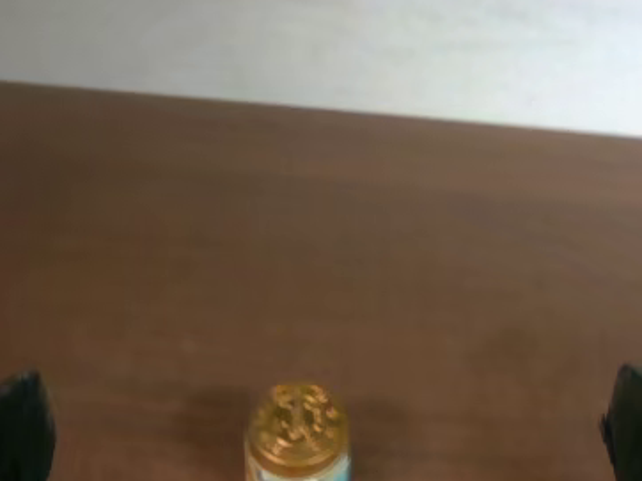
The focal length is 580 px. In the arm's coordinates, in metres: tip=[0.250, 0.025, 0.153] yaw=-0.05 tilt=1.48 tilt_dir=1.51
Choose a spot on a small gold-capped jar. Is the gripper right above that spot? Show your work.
Small gold-capped jar: at (300, 423)
Where the gripper would land: below the picture
Error right in the picture ≈ -0.006 m
Error up in the picture ≈ 0.083 m
Picture right, in the arm's axes = (cos(yaw), sin(yaw)) = (cos(-0.05), sin(-0.05)) = (0.999, -0.050)
Picture up, in the arm's axes = (-sin(yaw), cos(yaw)) = (0.050, 0.999)
Move = error right × picture right + error up × picture up = -0.006 × (0.999, -0.050) + 0.083 × (0.050, 0.999) = (-0.002, 0.083) m
Goal = tip + move = (0.250, 0.025) + (-0.002, 0.083) = (0.248, 0.108) m
Distance to move = √((-0.002)² + 0.083²) = 0.083 m
Lined up (within 0.02 m)? 0.083 ≥ 0.02, so no
